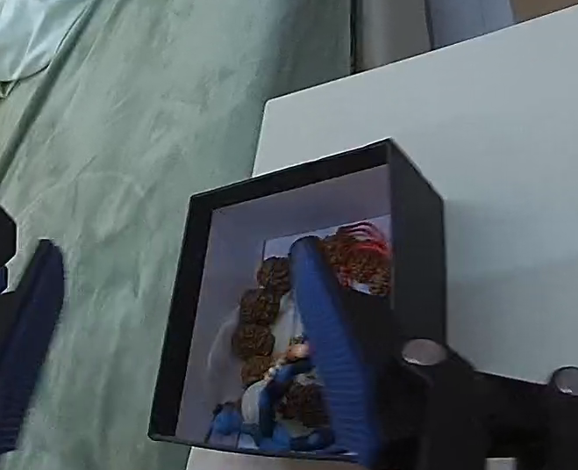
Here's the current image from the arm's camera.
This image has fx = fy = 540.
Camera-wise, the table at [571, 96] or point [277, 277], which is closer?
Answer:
The table at [571, 96]
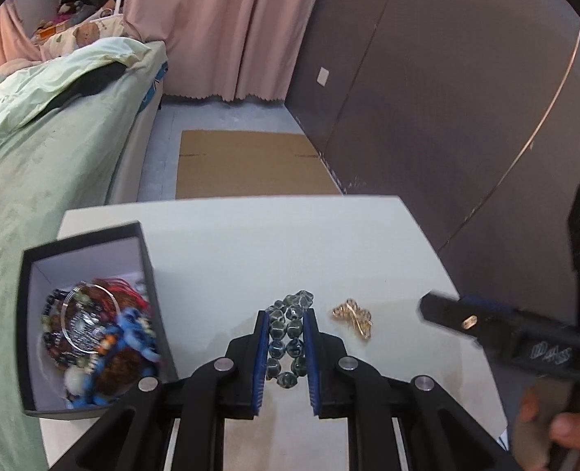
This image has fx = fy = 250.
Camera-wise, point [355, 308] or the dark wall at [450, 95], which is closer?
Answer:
Point [355, 308]
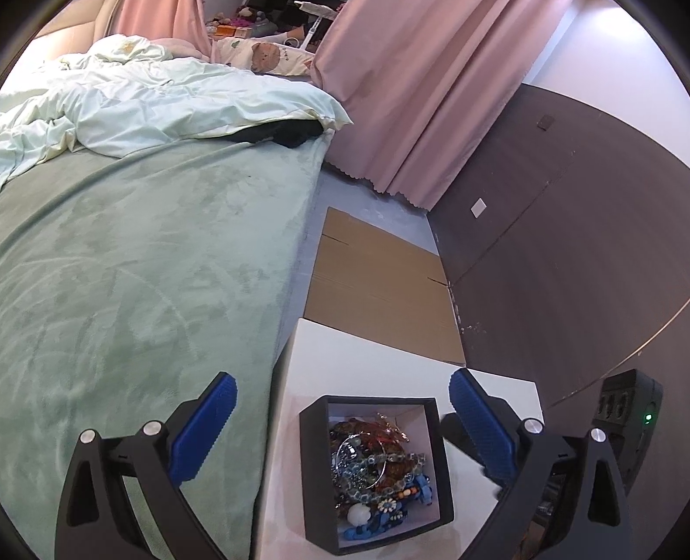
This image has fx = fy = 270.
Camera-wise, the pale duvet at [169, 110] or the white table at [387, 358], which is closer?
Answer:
The white table
